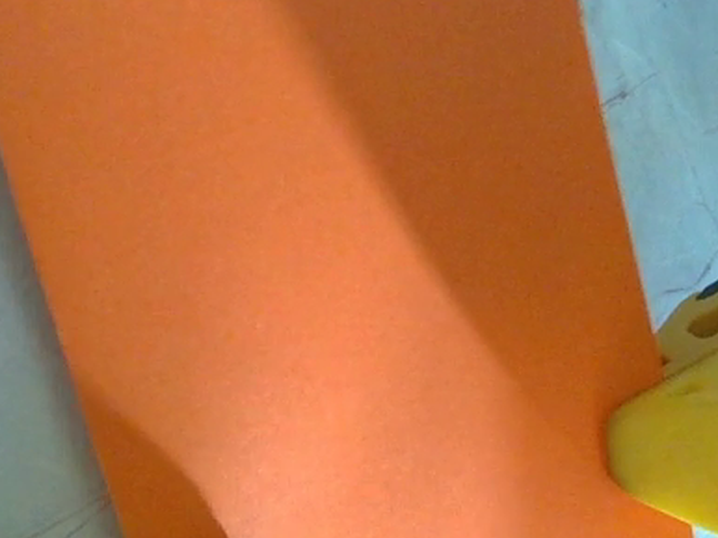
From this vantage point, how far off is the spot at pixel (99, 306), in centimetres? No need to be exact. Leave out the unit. 8
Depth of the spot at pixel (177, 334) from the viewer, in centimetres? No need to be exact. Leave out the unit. 8
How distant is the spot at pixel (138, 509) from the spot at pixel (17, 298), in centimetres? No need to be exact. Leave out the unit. 3
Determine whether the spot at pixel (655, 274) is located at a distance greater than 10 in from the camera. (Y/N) N
